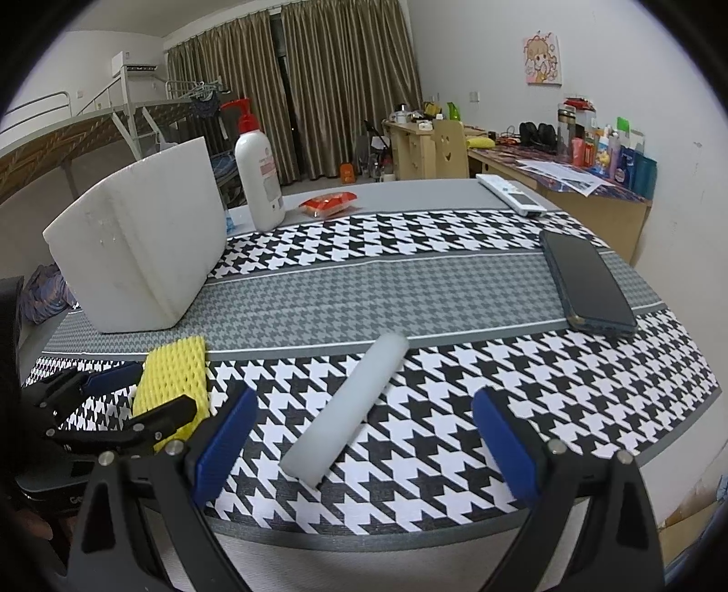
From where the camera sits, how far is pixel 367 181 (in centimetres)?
300.3

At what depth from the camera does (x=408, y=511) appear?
10.5 cm

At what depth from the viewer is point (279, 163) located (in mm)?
3250

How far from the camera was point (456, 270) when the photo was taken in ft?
0.805

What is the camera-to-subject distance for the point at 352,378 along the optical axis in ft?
0.520

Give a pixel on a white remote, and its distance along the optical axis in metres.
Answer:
(512, 194), 0.356 metres

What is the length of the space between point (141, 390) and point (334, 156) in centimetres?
370.4

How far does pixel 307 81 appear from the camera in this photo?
8.433ft

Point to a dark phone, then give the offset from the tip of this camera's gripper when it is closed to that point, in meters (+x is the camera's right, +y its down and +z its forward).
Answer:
(587, 283), offset (0.201, -0.061, 0.063)

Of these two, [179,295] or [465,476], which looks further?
[179,295]

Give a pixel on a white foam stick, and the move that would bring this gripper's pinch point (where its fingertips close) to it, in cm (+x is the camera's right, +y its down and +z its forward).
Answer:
(348,410), offset (-0.9, 1.7, 1.3)

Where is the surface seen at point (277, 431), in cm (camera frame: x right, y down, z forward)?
(-5.0, 7.0, 14.6)

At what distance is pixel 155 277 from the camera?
19.8cm

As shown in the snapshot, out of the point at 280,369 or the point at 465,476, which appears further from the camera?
the point at 280,369

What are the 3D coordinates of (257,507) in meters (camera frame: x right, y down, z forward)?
(-0.055, 0.102, 0.109)

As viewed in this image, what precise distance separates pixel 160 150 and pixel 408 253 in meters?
2.190

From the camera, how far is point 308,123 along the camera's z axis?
2.948 meters

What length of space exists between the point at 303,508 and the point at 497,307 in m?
0.193

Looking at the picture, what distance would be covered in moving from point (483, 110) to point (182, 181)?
6.853ft

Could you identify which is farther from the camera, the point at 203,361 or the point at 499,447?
the point at 203,361
